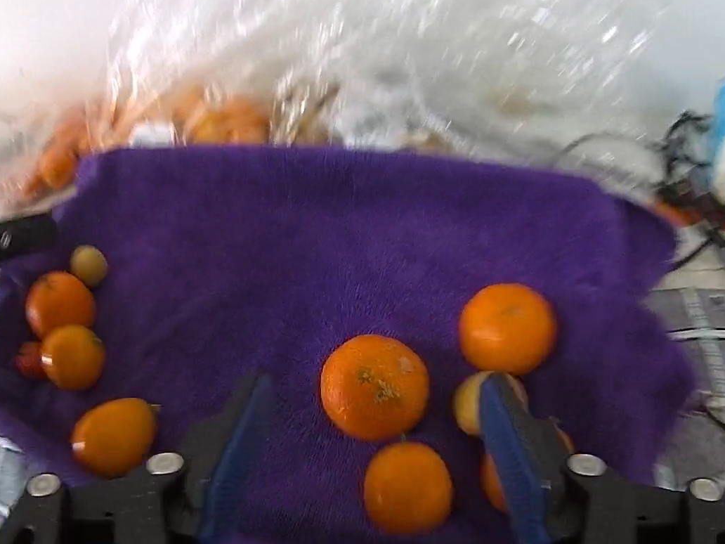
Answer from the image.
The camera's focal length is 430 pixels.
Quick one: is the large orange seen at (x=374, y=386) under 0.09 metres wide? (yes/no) Yes
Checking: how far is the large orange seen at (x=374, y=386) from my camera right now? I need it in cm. About 15.1 centimetres
